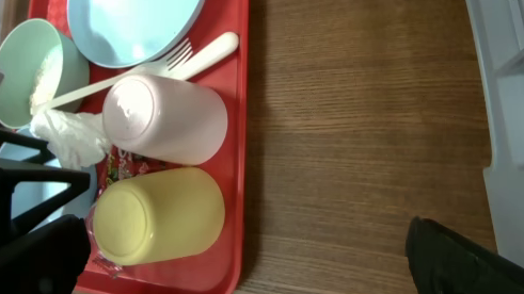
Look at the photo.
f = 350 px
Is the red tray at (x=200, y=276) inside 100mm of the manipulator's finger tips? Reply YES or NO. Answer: NO.
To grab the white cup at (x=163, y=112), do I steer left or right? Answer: Left.
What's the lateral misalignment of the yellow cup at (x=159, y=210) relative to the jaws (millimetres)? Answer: Left by 59mm.
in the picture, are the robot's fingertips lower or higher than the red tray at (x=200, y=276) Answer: Higher.
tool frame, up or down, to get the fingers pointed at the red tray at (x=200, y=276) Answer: Down.
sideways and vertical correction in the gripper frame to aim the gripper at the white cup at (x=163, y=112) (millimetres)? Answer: Left by 58mm / down by 31mm.
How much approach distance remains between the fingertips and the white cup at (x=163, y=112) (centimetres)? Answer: 14.1cm.
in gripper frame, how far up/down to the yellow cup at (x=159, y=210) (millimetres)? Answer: Down by 87mm.
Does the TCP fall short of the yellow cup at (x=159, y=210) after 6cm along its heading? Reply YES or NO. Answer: YES.
